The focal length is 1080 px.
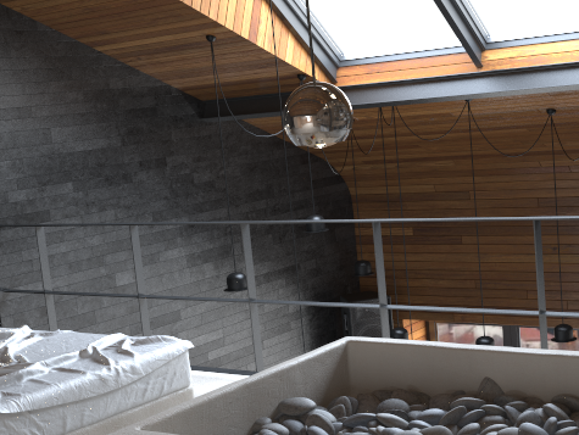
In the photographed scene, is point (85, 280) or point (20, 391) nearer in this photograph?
point (20, 391)

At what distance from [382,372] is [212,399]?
2.90 ft

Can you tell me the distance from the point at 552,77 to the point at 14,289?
4.16 meters

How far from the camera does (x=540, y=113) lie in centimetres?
872

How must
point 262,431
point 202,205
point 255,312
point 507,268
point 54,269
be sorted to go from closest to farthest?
point 262,431 → point 255,312 → point 54,269 → point 202,205 → point 507,268

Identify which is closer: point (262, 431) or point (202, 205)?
point (262, 431)

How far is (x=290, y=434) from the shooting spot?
393 cm

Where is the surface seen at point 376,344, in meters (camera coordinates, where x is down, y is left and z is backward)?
(0.52, -0.35, -4.40)

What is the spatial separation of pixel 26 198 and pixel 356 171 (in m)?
4.07

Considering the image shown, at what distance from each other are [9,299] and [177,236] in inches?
72.7

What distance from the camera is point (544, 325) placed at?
5.36 metres

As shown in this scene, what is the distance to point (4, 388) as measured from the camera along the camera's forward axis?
13.2ft

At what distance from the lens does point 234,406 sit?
3906 mm

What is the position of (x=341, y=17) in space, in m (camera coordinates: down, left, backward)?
(-1.52, -0.40, -8.37)

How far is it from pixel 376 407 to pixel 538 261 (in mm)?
1512

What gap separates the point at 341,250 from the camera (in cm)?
1129

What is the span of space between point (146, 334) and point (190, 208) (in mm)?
2525

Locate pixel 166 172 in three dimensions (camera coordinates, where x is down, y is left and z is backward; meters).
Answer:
(-0.38, 1.04, -9.22)

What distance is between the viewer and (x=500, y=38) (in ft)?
26.0

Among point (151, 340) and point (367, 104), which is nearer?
point (151, 340)

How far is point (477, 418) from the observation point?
149 inches

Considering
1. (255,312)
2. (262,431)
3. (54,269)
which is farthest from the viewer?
(54,269)

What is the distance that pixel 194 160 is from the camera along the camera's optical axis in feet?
31.2
